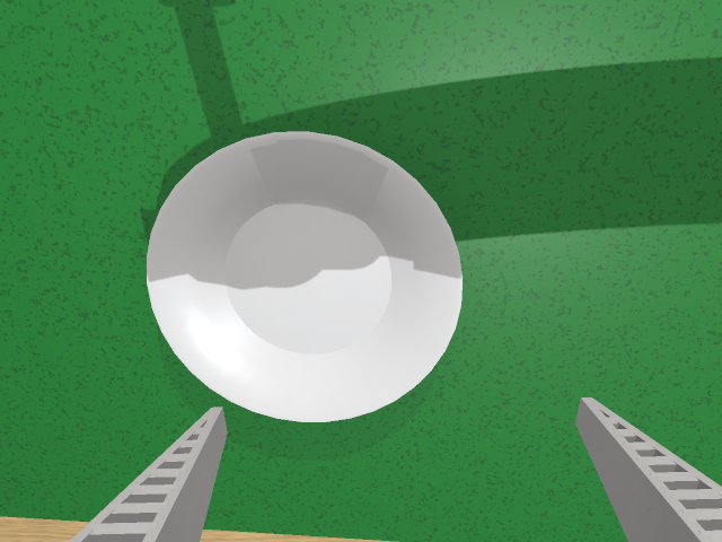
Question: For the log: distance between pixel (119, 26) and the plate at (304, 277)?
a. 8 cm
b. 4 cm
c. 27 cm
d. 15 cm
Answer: d.

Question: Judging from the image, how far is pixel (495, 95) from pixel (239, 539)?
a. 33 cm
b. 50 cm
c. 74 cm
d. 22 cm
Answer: a.

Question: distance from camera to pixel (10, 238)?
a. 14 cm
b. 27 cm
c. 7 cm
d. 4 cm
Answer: b.

